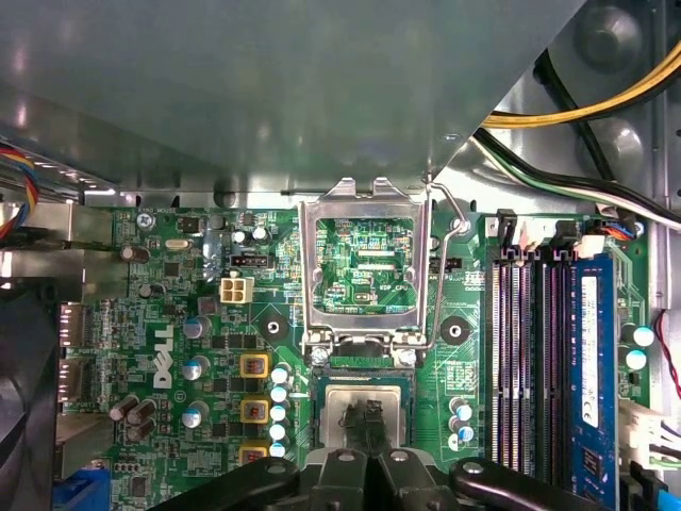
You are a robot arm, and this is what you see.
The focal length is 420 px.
Q: Give the pixel coordinates of the green motherboard. Write 'n/a' for anything that's not in the picture.
A: (193, 320)
